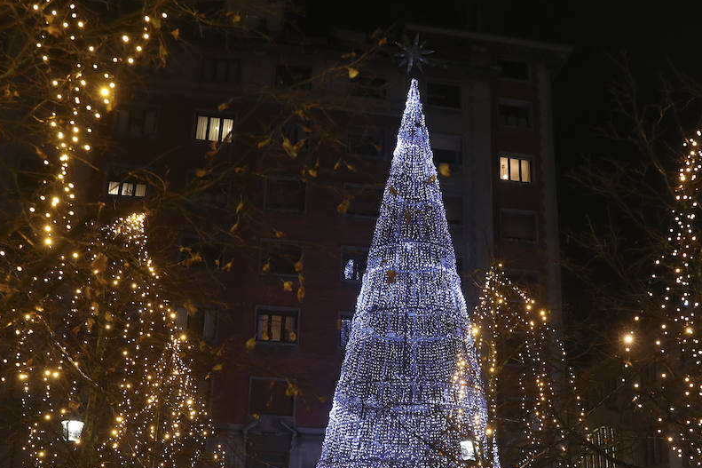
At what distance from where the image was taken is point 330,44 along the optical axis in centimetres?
4466

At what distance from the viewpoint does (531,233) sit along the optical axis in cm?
4225

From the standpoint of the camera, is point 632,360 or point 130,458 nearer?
point 632,360

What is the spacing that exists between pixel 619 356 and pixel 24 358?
22.7m

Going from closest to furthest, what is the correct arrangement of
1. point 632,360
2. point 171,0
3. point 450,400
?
point 171,0, point 632,360, point 450,400

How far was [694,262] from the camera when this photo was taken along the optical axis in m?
14.9

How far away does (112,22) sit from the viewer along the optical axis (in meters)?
9.16

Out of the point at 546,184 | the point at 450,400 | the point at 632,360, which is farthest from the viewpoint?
the point at 546,184

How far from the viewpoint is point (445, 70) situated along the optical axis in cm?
4439

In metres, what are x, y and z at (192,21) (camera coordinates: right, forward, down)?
(-1.83, 9.72, -2.45)

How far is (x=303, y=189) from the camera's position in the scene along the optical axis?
41643 mm

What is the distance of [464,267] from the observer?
40353 millimetres

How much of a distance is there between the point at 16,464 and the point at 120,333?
20.2m

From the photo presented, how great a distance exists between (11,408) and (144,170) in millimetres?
26194

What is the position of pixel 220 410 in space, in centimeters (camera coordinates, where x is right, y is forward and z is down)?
(-603, 3720, 821)

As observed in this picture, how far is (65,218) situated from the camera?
963cm

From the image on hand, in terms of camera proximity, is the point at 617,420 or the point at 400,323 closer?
the point at 400,323

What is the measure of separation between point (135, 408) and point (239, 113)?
21.9m

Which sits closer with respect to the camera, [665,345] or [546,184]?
[665,345]

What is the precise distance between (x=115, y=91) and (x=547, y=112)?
38.7m

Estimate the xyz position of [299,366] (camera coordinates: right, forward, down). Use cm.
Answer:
(-244, 3824, 633)

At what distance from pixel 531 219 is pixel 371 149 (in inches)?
366

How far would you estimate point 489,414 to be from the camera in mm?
21340
